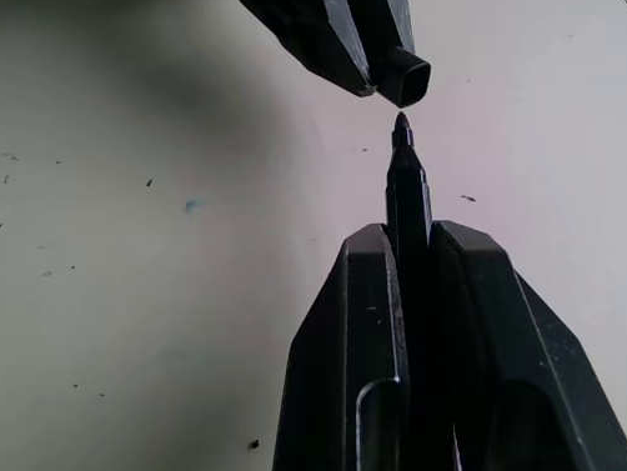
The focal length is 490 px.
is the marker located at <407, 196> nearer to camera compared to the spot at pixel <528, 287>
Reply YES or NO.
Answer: NO
